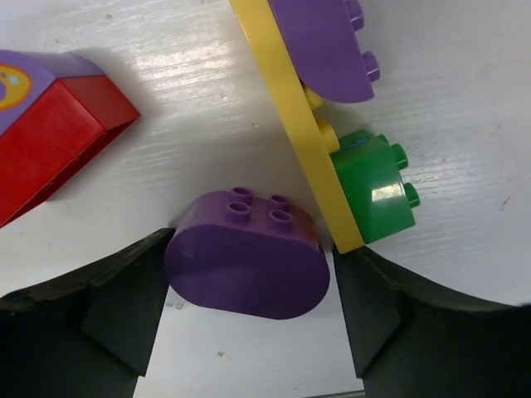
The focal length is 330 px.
From the camera's view, the red wedge is located, with respect to the hand, on the left.
Out of the purple brick at [319, 41] and the green brick at [373, 186], the one positioned closer to the gripper's fingertips is the green brick.
As the camera sees it, getting the purple brick at [319, 41] to the purple rounded lego at [247, 265] takes a move of 0.022 m left, 0.069 m down and 0.027 m forward.
Best lateral move for the gripper to clear the yellow plate at [290, 108]: left.
